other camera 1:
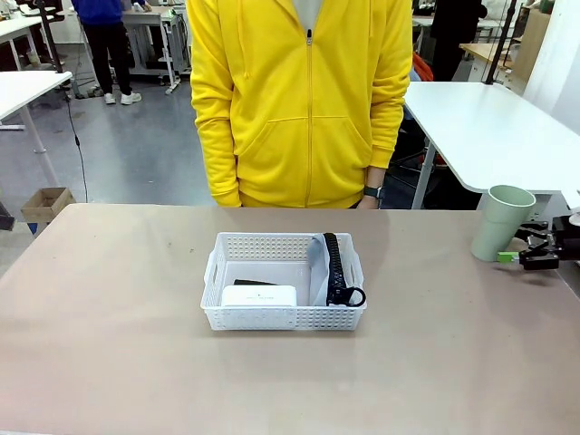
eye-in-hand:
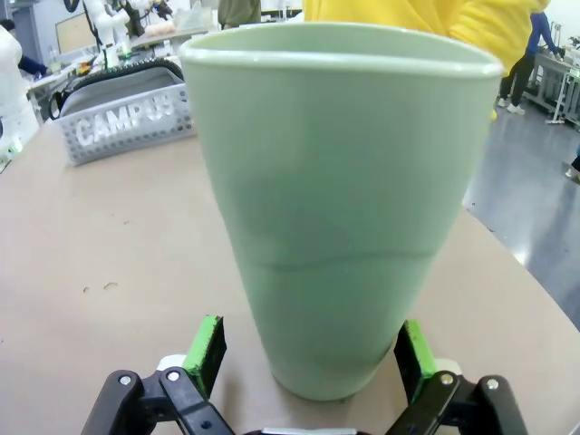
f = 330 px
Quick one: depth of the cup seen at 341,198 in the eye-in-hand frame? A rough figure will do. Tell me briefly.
About 3in from the camera.
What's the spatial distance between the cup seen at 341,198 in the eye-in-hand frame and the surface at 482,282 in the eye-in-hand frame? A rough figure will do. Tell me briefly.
It comes to 8in.
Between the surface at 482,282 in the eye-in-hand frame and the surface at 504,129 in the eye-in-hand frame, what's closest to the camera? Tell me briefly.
Should be the surface at 482,282 in the eye-in-hand frame.
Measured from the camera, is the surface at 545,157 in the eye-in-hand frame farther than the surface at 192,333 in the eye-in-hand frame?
yes
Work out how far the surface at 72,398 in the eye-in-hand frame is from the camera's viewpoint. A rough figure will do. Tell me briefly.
Roughly 6in.
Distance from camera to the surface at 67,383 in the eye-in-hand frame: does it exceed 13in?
no
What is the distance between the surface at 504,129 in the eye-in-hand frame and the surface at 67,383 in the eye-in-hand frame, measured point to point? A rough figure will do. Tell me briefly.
Around 128in, point to point.
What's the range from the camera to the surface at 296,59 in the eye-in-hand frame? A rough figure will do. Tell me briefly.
2in from the camera.
